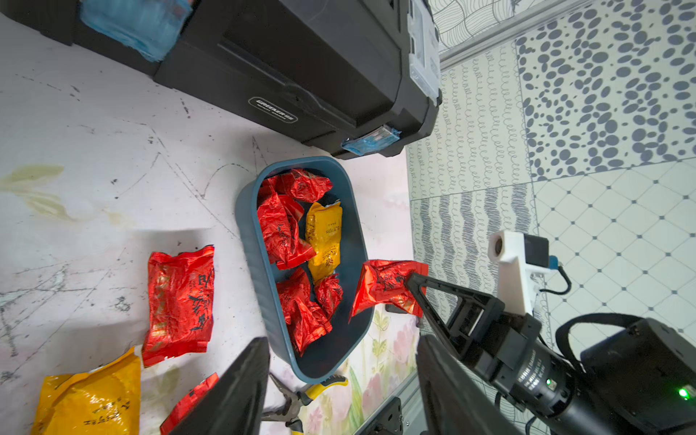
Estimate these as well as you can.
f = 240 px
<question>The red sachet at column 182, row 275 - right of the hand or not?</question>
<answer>no</answer>
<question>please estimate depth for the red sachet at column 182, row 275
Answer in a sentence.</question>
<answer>I'd estimate 22.6 cm.</answer>
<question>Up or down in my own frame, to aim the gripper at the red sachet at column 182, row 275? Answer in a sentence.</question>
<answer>Move down.</answer>
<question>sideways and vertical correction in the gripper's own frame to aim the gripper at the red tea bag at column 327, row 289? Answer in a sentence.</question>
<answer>You'd move 2.1 cm left and 14.7 cm down.</answer>
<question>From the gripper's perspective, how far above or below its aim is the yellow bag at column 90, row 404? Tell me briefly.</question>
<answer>Approximately 9.5 cm down.</answer>
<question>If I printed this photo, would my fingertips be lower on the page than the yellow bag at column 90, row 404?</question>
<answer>No.</answer>
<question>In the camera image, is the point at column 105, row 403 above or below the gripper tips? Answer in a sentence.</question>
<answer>In the camera image, the point at column 105, row 403 is below the gripper tips.</answer>
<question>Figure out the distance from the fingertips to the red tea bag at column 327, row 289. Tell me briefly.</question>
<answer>About 23.9 cm.</answer>
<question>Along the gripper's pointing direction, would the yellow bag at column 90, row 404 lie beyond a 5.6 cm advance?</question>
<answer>no</answer>
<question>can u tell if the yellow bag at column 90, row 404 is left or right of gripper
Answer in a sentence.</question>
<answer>The answer is left.</answer>
